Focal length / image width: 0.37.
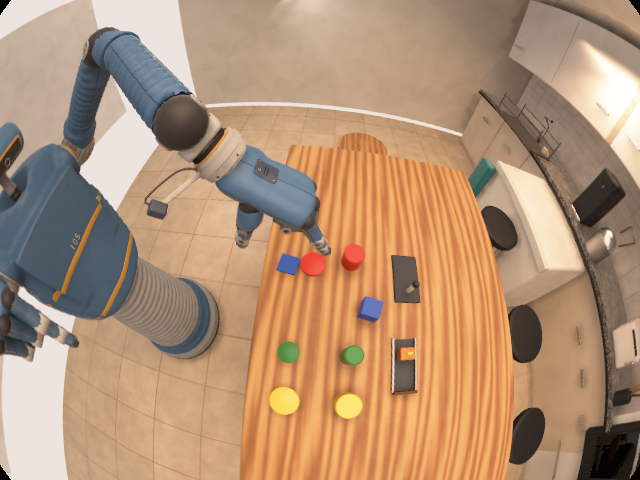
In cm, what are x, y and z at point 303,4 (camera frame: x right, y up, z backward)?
(-19.9, 284.2, -182.5)

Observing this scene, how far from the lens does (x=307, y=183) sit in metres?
0.387

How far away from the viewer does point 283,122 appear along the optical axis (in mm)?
2825

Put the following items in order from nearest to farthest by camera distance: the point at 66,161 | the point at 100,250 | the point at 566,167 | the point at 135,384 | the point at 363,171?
the point at 66,161 < the point at 100,250 < the point at 363,171 < the point at 135,384 < the point at 566,167

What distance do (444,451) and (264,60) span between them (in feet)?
12.953

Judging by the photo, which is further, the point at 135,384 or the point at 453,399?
the point at 135,384

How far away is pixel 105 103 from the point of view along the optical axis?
2.526 meters

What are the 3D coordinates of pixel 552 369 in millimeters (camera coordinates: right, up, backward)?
(2058, -1146, -1115)

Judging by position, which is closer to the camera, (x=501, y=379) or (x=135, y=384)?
(x=501, y=379)

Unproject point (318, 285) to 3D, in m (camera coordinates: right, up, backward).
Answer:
(-0.005, -0.148, -0.758)

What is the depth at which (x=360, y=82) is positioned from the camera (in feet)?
9.107

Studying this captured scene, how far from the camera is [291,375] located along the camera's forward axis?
1.990 ft

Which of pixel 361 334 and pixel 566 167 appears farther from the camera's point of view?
pixel 566 167

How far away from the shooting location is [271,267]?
77.8 centimetres

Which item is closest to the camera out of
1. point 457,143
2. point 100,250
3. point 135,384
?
point 100,250

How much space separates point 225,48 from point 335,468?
4021 mm

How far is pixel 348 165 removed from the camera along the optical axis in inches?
41.87

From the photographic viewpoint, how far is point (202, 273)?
171.4cm

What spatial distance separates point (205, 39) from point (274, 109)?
154.0 centimetres

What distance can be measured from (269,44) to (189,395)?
151.42 inches

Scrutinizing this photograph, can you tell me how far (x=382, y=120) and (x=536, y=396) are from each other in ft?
12.745

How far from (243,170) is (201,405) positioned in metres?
1.688

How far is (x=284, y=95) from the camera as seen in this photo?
9.939ft
